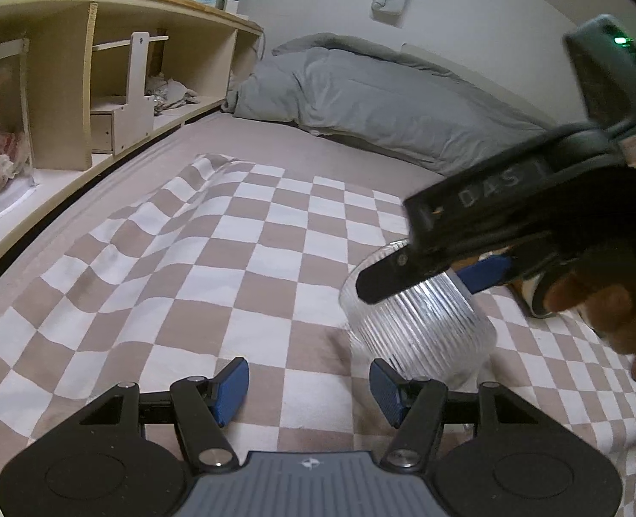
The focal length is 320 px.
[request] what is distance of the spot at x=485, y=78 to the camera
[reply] ~43.3 in
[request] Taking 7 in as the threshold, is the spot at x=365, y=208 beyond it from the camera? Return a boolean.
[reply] true
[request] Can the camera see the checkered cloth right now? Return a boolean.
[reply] true
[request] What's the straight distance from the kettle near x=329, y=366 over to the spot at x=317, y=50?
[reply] kettle not found
